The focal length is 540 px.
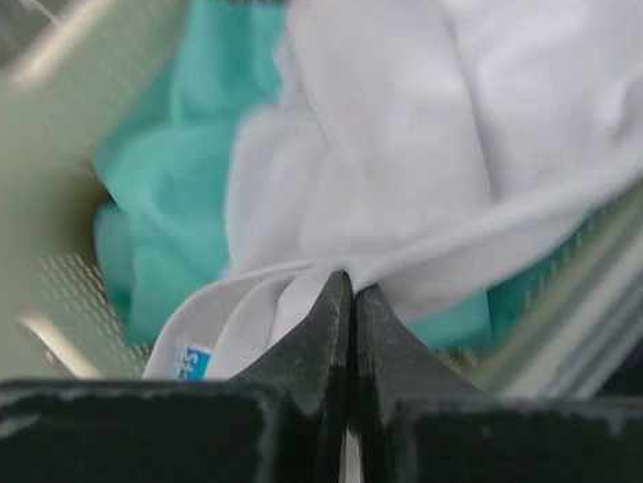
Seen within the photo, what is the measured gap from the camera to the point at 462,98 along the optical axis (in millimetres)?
222

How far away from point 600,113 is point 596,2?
0.164 feet

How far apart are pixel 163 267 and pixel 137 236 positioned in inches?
0.90

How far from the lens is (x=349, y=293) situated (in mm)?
125

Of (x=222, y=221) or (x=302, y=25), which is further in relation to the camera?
(x=222, y=221)

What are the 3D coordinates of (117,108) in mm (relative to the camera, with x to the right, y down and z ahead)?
(-123, -81, 331)

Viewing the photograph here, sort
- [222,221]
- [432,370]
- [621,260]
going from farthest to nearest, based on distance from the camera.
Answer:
[222,221]
[621,260]
[432,370]

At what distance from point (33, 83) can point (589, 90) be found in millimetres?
255

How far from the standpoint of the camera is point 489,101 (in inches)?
9.06

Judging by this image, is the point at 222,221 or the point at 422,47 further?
the point at 222,221

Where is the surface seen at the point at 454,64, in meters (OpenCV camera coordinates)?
(0.057, -0.076, 0.225)

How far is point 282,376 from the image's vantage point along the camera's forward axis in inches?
3.20

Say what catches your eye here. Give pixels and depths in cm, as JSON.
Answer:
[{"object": "white t-shirt", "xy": [500, 90], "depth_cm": 22.9}, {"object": "basket", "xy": [3, 117], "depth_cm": 26.5}]

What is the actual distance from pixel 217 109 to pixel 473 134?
14.9 cm

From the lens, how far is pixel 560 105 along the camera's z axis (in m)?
0.220

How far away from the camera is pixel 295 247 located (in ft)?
0.785

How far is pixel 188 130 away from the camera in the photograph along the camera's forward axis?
0.301 metres

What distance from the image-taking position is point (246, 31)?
0.304m
